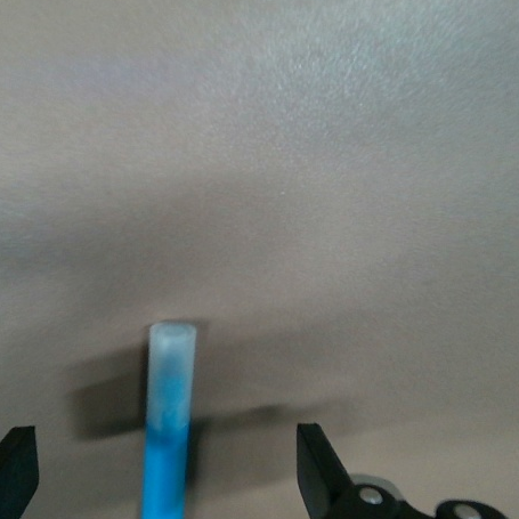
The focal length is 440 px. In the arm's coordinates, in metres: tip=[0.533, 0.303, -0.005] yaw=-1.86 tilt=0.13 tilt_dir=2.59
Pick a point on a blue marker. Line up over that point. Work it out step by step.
Blue marker: pixel (172, 345)
Spot straight below the gripper: (167, 432)
Error right in the picture ≈ 0.003 m
Error up in the picture ≈ 0.038 m
Picture right, in the arm's axes = (cos(yaw), sin(yaw)) = (cos(-1.86), sin(-1.86)) = (-0.285, -0.958)
Picture up, in the arm's axes = (-sin(yaw), cos(yaw)) = (0.958, -0.285)
Move = error right * picture right + error up * picture up = 0.003 * (-0.285, -0.958) + 0.038 * (0.958, -0.285) = (0.036, -0.014) m
Goal = tip + move = (0.533, 0.303) + (0.036, -0.014) = (0.569, 0.289) m
Length of the move = sqrt(0.036^2 + (-0.014)^2) = 0.039 m
Already lined up (within 0.02 m)? 0.039 >= 0.02, so no
